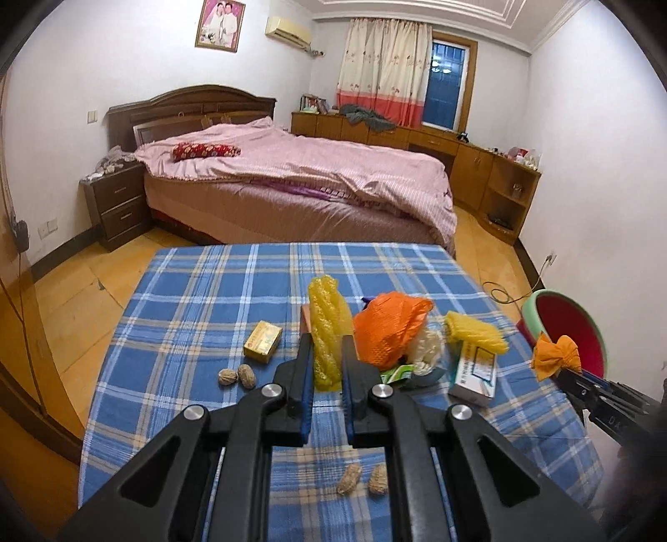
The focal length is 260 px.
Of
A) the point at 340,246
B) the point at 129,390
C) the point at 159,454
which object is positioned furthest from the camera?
the point at 340,246

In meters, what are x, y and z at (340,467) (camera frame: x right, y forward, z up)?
(0.008, 0.167, -0.157)

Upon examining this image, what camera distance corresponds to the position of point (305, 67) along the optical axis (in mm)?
2869

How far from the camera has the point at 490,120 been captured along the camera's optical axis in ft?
7.87

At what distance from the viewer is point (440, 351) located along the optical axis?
232mm

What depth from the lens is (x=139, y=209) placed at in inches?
54.60

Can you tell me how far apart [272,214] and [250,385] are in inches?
36.14

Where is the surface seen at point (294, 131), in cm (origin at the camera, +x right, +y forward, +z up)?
(-51.9, 326.2, 208.1)

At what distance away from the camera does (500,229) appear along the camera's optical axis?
2161mm

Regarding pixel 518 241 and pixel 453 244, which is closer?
pixel 453 244

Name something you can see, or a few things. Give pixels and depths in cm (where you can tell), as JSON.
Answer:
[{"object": "yellow foam net", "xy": [327, 329]}, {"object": "worktop", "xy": [200, 292], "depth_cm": 32.2}, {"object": "orange bag", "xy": [388, 329], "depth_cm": 22.9}, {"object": "white carton", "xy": [473, 375], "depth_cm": 22.9}]

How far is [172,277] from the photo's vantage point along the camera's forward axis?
1.110ft

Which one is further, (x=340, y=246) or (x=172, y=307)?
(x=340, y=246)

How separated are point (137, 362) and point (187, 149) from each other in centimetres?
155.5

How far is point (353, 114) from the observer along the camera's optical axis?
9.353ft

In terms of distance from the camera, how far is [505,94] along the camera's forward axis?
2.09 m

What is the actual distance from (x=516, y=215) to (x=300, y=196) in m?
2.36

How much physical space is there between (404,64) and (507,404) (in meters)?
3.75
